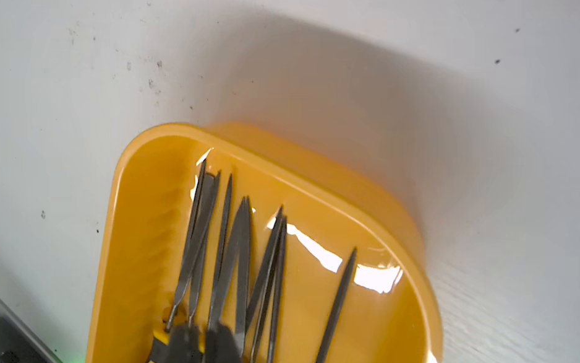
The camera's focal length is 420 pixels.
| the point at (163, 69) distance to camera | 0.26 metres. |
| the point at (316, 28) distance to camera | 0.22 metres. |
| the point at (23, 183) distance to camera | 0.35 metres. |
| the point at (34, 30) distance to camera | 0.29 metres. |
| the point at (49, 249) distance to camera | 0.36 metres. |
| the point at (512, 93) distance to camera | 0.20 metres. |
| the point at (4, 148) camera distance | 0.34 metres. |
